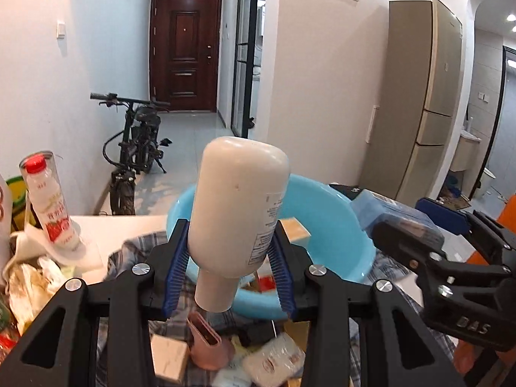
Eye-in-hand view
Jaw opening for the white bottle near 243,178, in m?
It measures about 0.036 meters.
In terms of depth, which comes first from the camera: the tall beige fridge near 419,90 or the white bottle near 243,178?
The white bottle, I think.
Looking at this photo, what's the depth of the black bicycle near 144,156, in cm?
Estimated at 174.1 centimeters.
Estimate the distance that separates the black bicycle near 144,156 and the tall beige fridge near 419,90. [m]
My estimate is 2.106 meters.
